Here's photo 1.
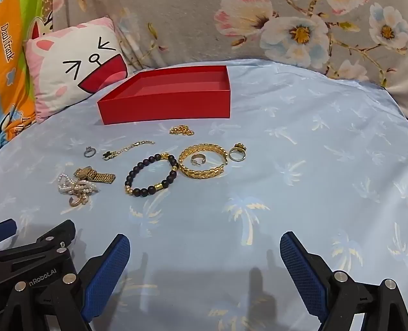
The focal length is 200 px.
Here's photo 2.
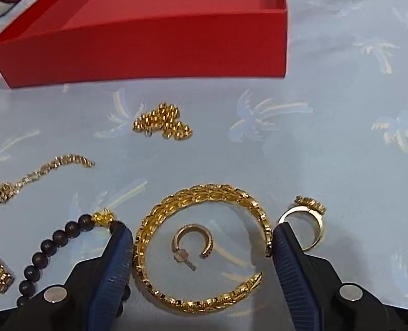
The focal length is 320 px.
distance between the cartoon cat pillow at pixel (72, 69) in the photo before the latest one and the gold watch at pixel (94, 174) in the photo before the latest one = 47.8 centimetres.
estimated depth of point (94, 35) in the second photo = 19.4 centimetres.
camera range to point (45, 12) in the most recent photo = 27.9 centimetres.
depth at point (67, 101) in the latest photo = 21.9 centimetres.
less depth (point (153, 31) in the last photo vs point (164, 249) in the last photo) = Point (164, 249) in the last photo.
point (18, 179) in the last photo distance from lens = 17.6 centimetres.
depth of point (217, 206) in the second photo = 14.9 centimetres.
